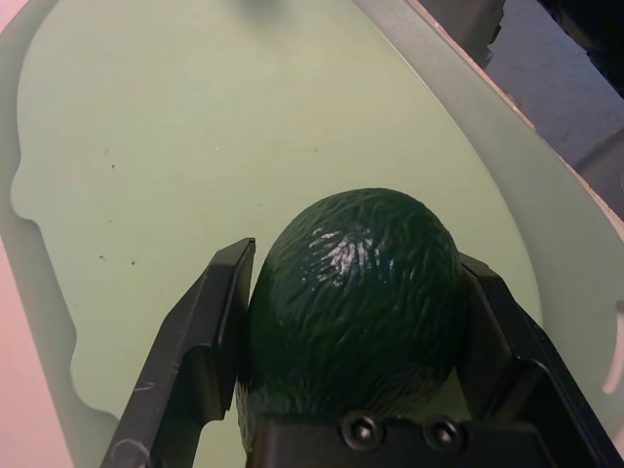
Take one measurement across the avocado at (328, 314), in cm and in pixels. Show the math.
Physical span ≈ 5.5 cm
Edges: (246, 331), (464, 288)
Span in the image = sqrt((464 - 246)^2 + (331 - 288)^2) = 222 px
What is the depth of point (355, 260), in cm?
8.6
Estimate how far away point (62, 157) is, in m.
0.192
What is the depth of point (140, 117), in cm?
18.6
